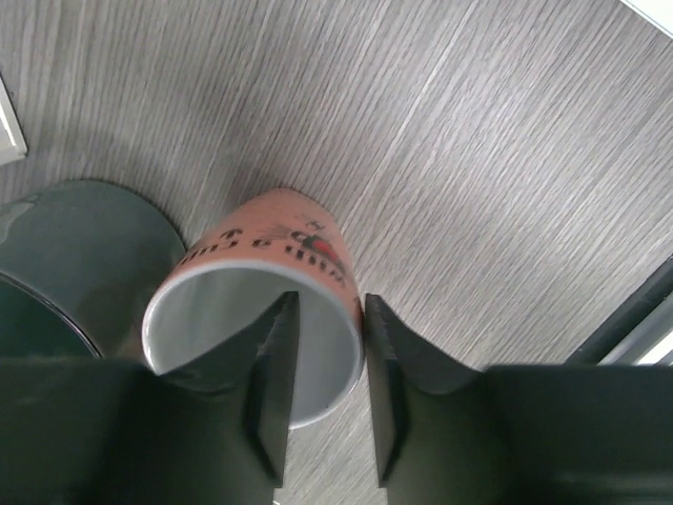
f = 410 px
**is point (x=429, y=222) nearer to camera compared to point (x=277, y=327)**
nope

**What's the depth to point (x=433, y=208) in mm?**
Close to 200 mm.

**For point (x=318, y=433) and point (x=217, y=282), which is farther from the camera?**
Point (x=318, y=433) is more distant.

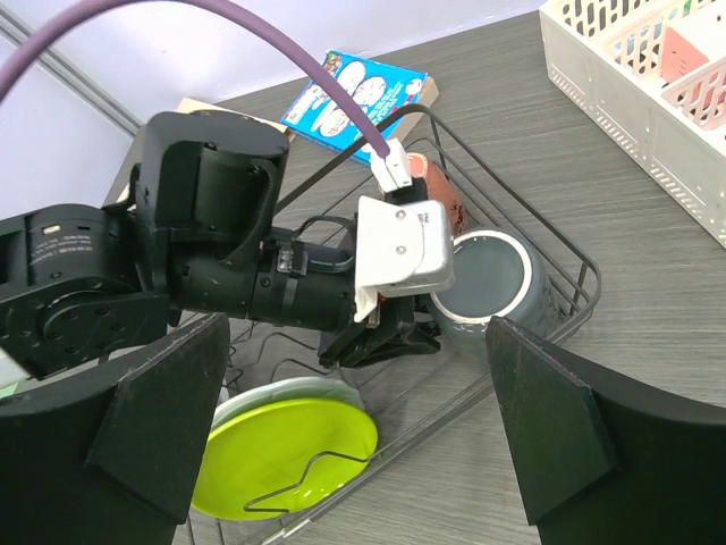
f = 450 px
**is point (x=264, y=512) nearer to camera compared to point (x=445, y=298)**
nope

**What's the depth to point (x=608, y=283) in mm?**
Close to 371 mm.

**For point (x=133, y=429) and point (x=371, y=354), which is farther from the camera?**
Point (x=371, y=354) is more distant.

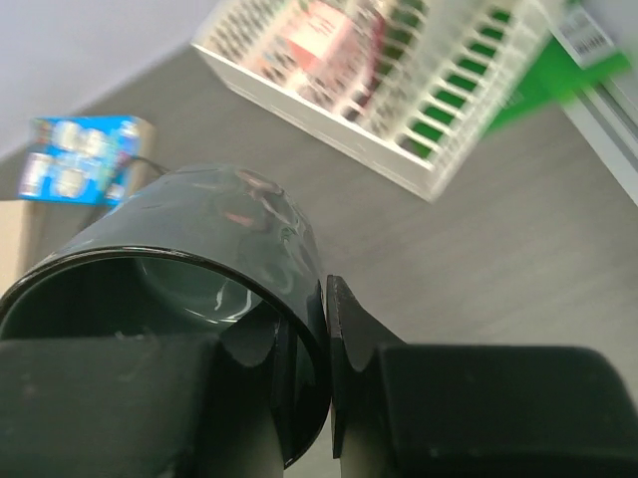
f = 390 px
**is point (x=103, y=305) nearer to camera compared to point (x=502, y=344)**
yep

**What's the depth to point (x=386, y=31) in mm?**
Close to 311 mm.

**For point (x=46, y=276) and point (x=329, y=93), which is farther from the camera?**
Point (x=329, y=93) is more distant.

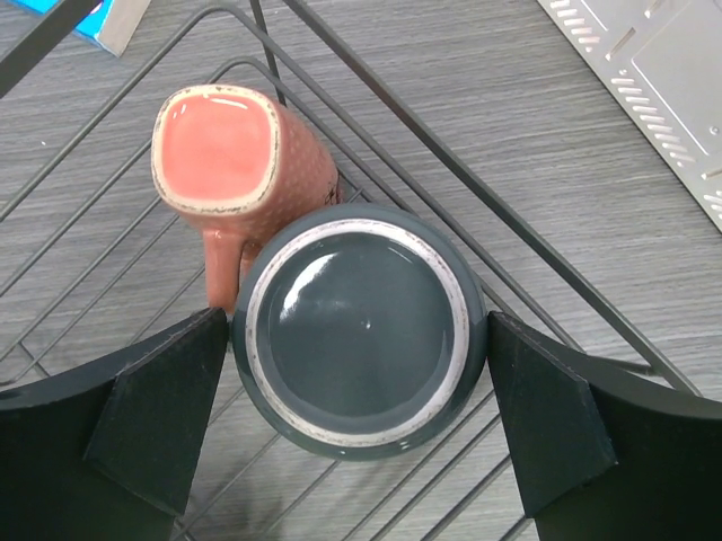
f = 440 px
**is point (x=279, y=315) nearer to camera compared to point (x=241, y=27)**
yep

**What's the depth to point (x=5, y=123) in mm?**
Close to 266 mm.

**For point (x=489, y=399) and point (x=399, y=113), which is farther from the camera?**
Point (x=489, y=399) is more distant.

